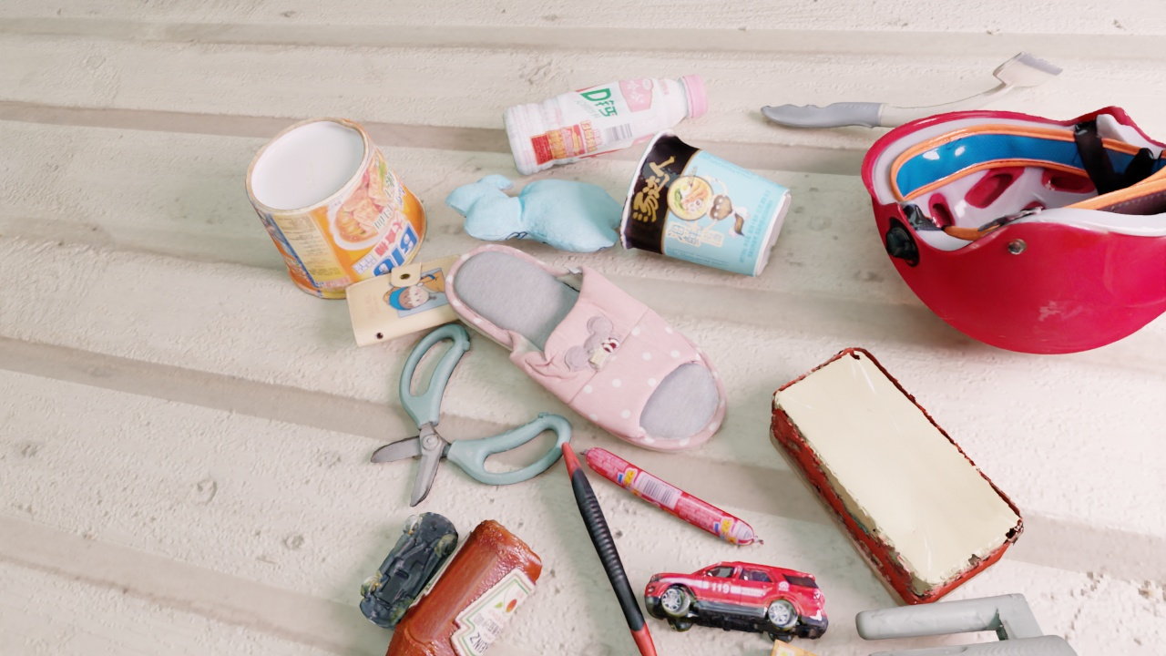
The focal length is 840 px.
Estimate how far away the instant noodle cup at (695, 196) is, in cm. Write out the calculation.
Edges: (630, 183), (777, 239)
Real size across the line of sight ≈ 13.4 cm
Apparent size = √((777 − 630)² + (239 − 183)²) = 157 px
Distance = focal length × real size / apparent size = 840 × 13.4 / 157 = 71.7 cm
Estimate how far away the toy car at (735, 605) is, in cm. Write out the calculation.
Edges: (644, 594), (825, 610)
Real size across the line of sight ≈ 12.2 cm
Apparent size = √((825 − 644)² + (610 − 594)²) = 182 px
Distance = focal length × real size / apparent size = 840 × 12.2 / 182 = 56.3 cm
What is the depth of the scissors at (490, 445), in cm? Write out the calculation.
Edges: (413, 348), (548, 468)
Real size across the line of sight ≈ 15.1 cm
Apparent size = √((548 − 413)² + (468 − 348)²) = 181 px
Distance = focal length × real size / apparent size = 840 × 15.1 / 181 = 70.1 cm
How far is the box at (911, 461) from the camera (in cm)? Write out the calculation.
Edges: (801, 374), (972, 578)
Real size across the line of sight ≈ 18.2 cm
Apparent size = √((972 − 801)² + (578 − 374)²) = 266 px
Distance = focal length × real size / apparent size = 840 × 18.2 / 266 = 57.5 cm
